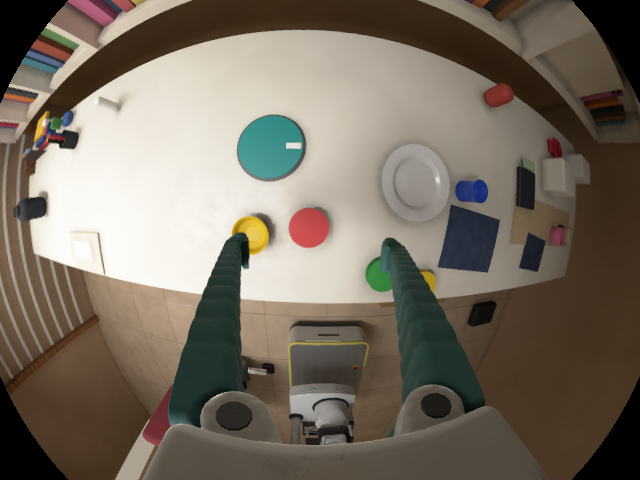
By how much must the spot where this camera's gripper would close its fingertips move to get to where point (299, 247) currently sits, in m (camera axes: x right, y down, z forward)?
(-0.048, 0.005, 0.250)

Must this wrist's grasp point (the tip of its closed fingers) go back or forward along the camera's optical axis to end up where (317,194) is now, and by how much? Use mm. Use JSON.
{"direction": "forward", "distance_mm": 225}

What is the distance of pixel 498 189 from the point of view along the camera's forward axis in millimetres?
542

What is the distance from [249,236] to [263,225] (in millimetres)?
56

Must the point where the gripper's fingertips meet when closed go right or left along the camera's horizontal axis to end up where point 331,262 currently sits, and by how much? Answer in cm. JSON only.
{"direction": "right", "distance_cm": 3.8}

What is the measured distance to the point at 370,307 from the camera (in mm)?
1439

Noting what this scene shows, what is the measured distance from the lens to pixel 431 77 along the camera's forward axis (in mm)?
462

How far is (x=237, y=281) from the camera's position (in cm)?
15.0

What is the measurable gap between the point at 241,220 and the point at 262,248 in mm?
89

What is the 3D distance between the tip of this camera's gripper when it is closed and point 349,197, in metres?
0.275

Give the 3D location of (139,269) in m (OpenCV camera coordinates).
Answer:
(-0.640, 0.105, 0.544)

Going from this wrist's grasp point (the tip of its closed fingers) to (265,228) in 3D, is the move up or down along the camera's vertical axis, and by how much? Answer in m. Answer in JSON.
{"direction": "up", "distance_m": 0.044}

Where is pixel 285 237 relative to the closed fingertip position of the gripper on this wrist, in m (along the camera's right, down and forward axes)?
(-0.084, -0.022, 0.243)

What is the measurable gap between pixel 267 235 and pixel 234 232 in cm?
9.0

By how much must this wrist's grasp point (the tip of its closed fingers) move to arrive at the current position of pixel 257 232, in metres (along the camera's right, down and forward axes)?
(-0.157, -0.035, 0.230)

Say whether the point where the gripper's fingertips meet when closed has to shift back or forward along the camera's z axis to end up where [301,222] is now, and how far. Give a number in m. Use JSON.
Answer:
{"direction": "forward", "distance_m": 0.211}

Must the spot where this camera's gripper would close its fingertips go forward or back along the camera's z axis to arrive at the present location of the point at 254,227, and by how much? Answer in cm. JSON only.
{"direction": "forward", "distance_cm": 22.7}

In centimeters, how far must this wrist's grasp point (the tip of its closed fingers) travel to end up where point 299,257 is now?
26.2

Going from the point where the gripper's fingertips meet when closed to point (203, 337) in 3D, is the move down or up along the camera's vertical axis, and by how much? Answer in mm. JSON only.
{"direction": "down", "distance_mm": 25}

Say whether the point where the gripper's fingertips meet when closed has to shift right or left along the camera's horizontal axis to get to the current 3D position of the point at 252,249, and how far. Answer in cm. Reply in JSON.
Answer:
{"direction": "left", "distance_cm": 17.1}
